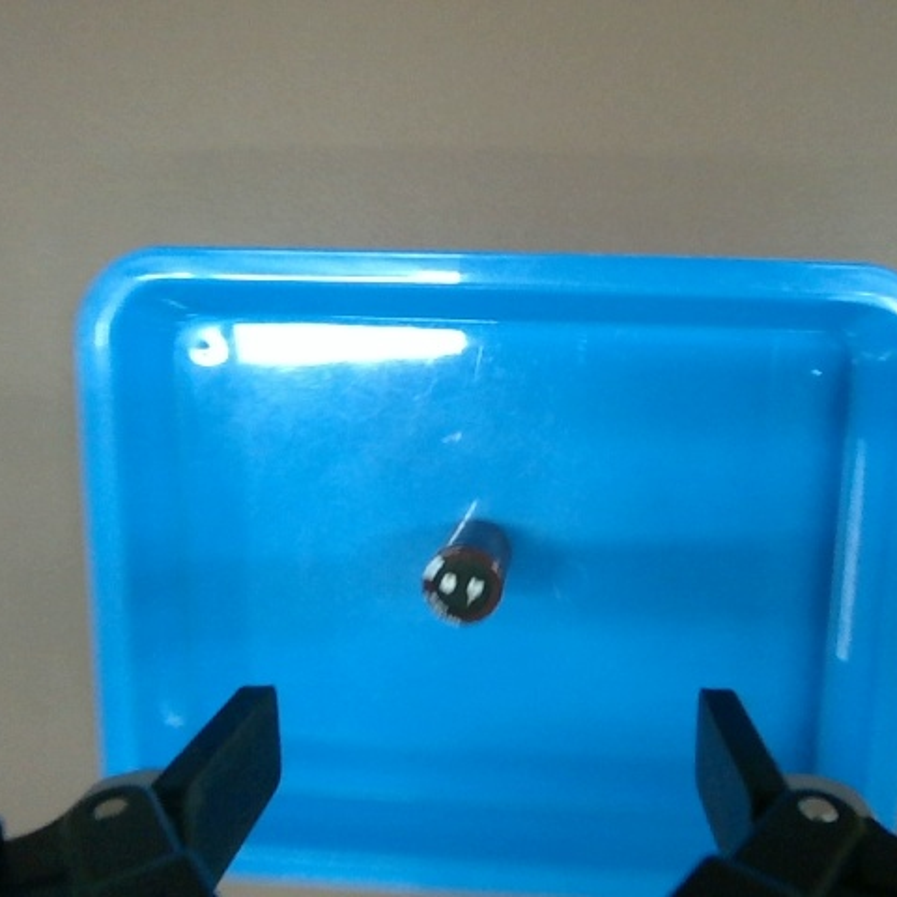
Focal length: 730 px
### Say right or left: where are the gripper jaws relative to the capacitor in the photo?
right

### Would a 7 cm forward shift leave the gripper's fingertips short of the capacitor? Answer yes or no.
yes

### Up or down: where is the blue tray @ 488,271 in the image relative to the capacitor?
up

